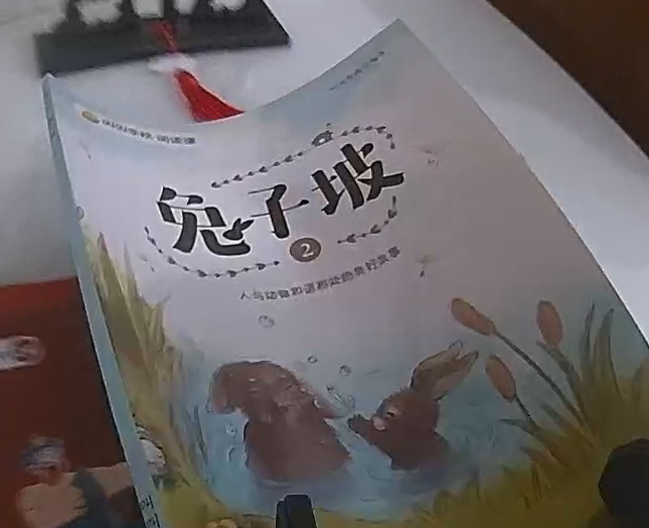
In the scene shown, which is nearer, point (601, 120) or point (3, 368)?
point (3, 368)

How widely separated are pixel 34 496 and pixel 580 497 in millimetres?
162

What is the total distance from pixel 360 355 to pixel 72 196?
0.277ft

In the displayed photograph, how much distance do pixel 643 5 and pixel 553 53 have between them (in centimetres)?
10.1

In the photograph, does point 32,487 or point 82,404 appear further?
point 82,404

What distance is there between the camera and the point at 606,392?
0.473 feet

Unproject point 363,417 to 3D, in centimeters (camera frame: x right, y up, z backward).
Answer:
(1.0, -3.8, -15.2)

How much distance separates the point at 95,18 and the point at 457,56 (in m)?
0.256

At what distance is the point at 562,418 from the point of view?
0.475ft

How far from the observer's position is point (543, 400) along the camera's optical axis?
149mm

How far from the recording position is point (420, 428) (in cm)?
15.2

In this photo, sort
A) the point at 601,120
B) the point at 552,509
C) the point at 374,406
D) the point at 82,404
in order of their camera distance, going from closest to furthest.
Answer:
the point at 552,509 → the point at 374,406 → the point at 82,404 → the point at 601,120

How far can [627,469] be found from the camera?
0.407 feet

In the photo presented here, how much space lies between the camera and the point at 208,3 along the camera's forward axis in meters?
0.356

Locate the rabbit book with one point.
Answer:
(345, 309)

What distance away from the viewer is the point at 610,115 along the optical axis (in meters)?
0.473

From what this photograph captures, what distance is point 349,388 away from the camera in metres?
0.156

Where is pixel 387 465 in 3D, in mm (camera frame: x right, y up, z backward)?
(16, -49, -146)
